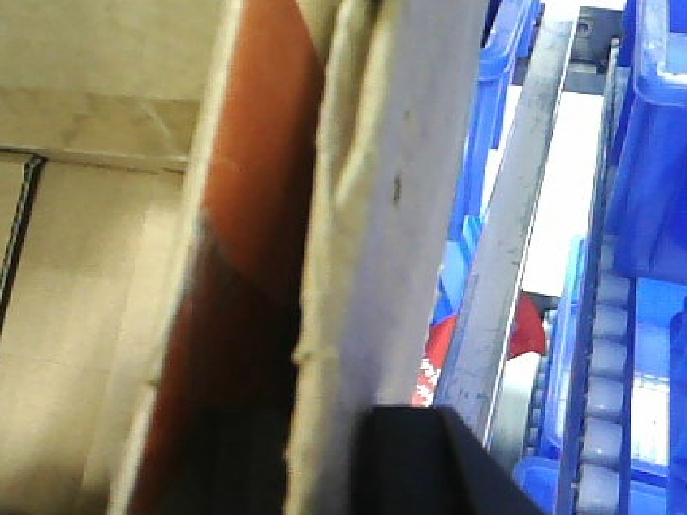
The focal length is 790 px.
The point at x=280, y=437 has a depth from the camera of 0.09m.
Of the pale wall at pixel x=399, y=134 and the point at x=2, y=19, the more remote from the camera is the point at x=2, y=19.
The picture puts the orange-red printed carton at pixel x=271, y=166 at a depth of 0.12m.
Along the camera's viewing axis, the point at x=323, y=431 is 0.08m out.
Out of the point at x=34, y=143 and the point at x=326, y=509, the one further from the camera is the point at x=34, y=143.
